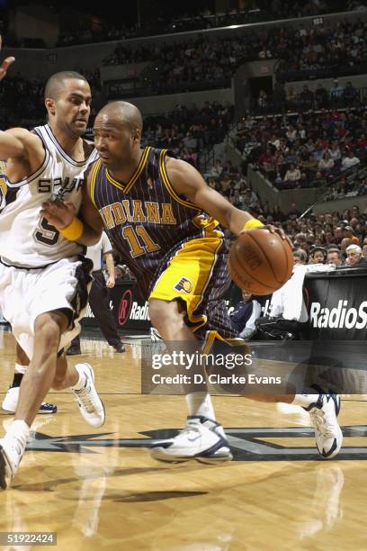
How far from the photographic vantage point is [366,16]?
882 inches

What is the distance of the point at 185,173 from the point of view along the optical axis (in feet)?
10.5

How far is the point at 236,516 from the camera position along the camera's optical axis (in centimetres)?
244

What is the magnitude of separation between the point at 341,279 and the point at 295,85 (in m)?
14.7

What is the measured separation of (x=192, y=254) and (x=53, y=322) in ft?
2.31

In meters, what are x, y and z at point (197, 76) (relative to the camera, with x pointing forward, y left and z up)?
(23.97, -0.46, 6.63)

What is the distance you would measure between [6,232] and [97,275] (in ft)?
16.6

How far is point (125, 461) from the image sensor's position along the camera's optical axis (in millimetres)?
3379

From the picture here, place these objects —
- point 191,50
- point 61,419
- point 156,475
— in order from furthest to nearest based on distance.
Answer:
point 191,50 → point 61,419 → point 156,475

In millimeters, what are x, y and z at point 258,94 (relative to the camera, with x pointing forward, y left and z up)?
(23828, -2485, 5997)

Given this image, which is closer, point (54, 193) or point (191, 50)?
point (54, 193)

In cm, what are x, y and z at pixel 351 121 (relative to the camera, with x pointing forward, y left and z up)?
(1895, -441, 404)

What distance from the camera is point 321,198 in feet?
54.7

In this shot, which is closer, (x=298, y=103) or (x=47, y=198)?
(x=47, y=198)

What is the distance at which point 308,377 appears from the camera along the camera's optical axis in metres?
6.44

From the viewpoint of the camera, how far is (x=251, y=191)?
1875 cm

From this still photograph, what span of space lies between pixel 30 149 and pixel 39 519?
169 centimetres

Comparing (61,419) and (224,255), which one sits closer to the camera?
(224,255)

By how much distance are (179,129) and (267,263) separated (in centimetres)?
2038

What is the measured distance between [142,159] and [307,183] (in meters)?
15.1

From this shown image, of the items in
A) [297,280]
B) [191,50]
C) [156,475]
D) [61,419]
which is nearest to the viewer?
[156,475]

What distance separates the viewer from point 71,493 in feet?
9.11

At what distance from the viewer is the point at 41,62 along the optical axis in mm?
27250
